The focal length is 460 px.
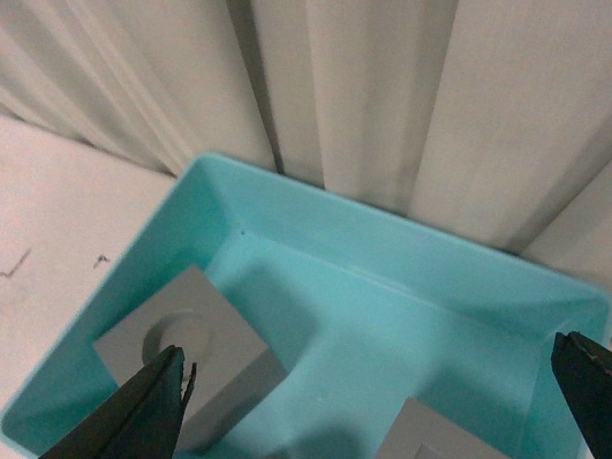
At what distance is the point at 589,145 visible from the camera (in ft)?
0.701

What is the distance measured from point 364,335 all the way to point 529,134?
226 millimetres

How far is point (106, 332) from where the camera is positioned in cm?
33.6

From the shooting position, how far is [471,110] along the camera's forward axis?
8.55 inches

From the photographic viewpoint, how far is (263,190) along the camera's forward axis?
1.229 ft

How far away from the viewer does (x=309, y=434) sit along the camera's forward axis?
34.8cm

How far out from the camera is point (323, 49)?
21.5 centimetres

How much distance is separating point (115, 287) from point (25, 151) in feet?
1.065

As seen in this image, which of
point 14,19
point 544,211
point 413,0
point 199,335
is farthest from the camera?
point 14,19

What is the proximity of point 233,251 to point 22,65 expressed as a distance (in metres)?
0.252

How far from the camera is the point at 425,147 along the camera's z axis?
0.861 feet

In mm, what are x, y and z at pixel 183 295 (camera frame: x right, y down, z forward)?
(-89, 48, 333)

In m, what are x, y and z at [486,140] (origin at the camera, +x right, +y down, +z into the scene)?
(0.091, -0.045, 0.229)

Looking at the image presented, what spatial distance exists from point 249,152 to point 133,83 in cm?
9.6

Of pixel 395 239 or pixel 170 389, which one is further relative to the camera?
pixel 395 239

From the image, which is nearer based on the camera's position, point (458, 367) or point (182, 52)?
point (182, 52)

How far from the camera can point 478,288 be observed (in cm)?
33.8

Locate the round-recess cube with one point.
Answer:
[188,351]
